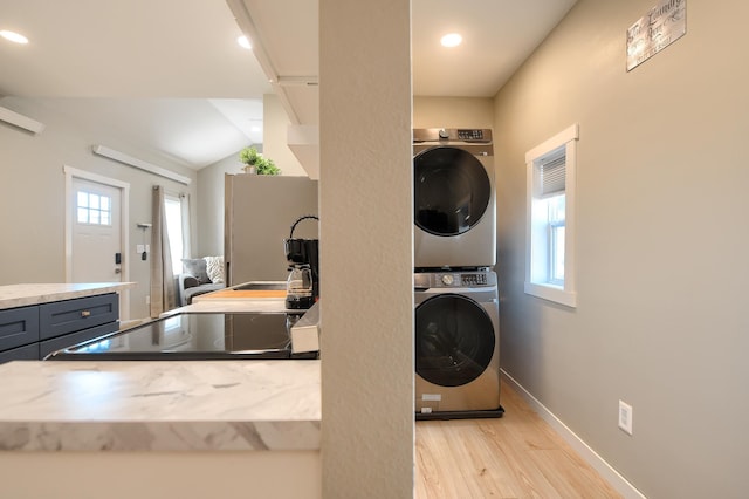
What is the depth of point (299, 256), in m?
1.454
